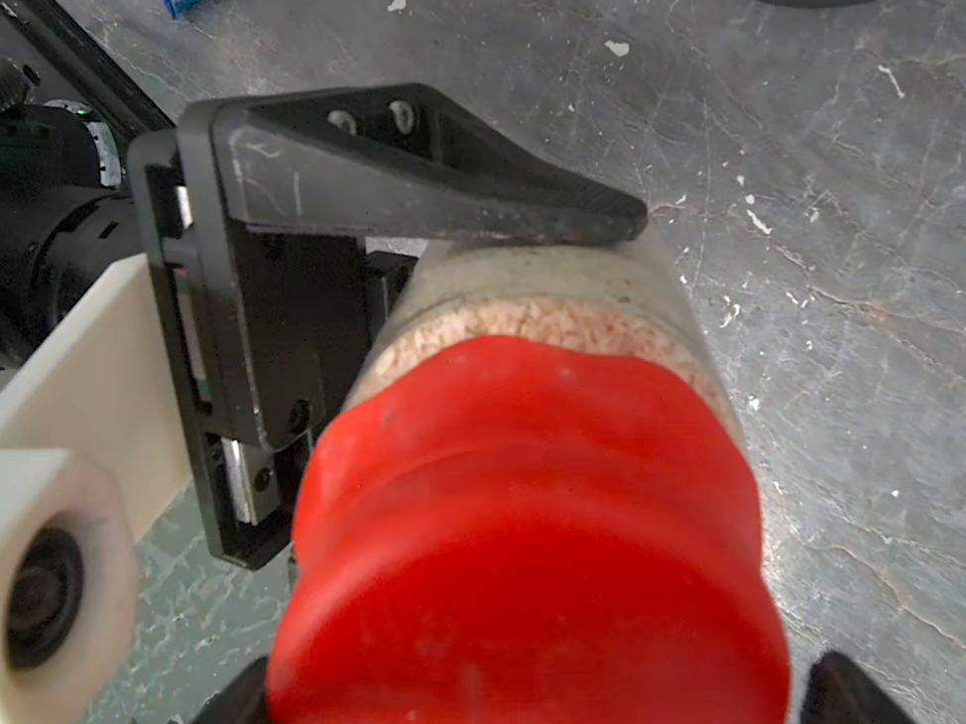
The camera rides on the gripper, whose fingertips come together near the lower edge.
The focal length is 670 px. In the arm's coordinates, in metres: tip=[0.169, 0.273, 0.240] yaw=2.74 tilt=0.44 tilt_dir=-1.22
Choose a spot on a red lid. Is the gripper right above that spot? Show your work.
Red lid: at (526, 645)
Spot straight below the gripper: (556, 689)
Error right in the image ≈ 0.003 m
Error up in the image ≈ 0.020 m
Image right, in the arm's axes = (cos(yaw), sin(yaw)) = (cos(2.74), sin(2.74)) = (-0.920, 0.391)
Image up, in the arm's axes = (-sin(yaw), cos(yaw)) = (-0.391, -0.920)
Move = error right × image right + error up × image up = 0.003 × (-0.920, 0.391) + 0.020 × (-0.391, -0.920) = (-0.011, -0.017) m
Goal = tip + move = (0.169, 0.273) + (-0.011, -0.017) = (0.158, 0.256) m
Length of the move = √((-0.011)² + (-0.017)²) = 0.02025 m
Lined up (within 0.02 m)? 0.02025 ≥ 0.02, so no
